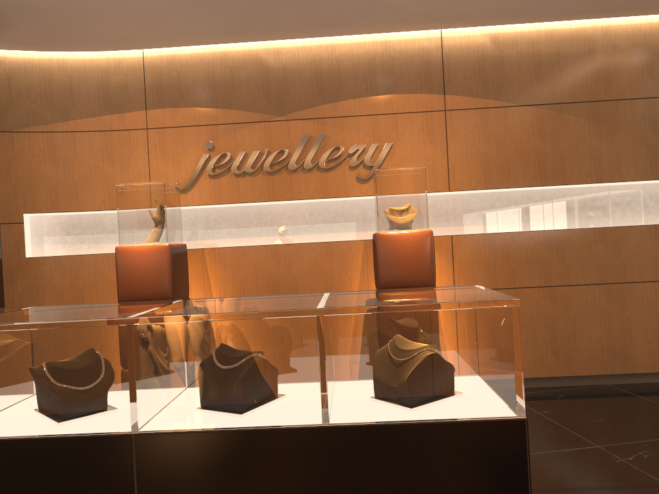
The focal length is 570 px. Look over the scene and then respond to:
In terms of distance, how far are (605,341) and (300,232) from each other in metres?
2.96

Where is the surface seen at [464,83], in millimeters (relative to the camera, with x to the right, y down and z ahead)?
(1243, -1503, 5238)

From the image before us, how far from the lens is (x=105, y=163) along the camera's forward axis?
5354 millimetres

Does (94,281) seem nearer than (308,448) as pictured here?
No

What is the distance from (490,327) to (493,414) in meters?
0.27

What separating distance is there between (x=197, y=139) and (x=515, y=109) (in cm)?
294

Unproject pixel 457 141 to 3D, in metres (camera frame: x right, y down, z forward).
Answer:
(1.17, -0.97, 5.24)

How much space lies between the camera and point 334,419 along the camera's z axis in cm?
181

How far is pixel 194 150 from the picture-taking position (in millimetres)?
5344

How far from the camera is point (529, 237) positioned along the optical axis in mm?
5223

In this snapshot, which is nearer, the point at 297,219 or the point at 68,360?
the point at 68,360

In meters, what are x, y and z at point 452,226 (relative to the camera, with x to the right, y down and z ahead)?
(1.13, -0.19, 5.26)

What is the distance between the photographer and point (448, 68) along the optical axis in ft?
17.2

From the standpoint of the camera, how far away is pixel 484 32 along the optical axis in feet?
17.2

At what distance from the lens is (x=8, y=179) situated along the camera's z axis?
5177mm

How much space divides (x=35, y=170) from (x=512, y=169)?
4382 mm

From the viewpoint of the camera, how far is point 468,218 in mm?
5251

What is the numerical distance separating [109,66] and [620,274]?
510cm

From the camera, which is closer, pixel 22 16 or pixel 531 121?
pixel 22 16

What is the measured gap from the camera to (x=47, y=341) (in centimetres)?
185

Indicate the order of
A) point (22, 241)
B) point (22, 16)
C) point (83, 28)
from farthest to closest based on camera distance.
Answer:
point (22, 241)
point (83, 28)
point (22, 16)

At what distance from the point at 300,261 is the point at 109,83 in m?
2.45

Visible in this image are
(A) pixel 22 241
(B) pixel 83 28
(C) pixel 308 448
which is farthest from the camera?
(A) pixel 22 241
